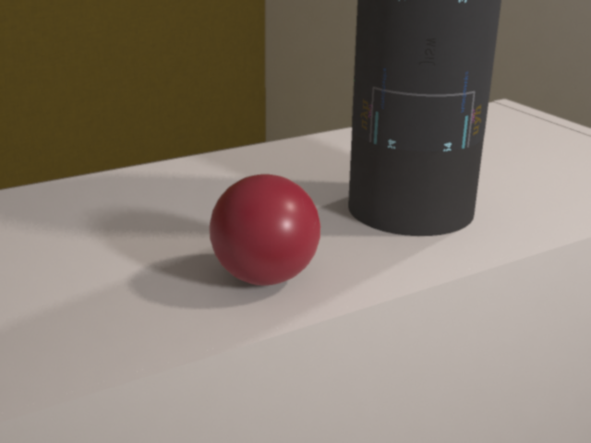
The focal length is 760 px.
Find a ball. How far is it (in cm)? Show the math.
Pixel: (264, 229)
Endpoints: (265, 173), (265, 284)
Size in pixels = 284 − 173 = 111 px
Real size ≈ 4.1 cm
Distance = focal length × real size / size in pixels = 760 × 4.1 / 111 = 28.1 cm
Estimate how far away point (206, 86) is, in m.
3.63
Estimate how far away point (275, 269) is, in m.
0.28
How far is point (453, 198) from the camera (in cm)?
33.2
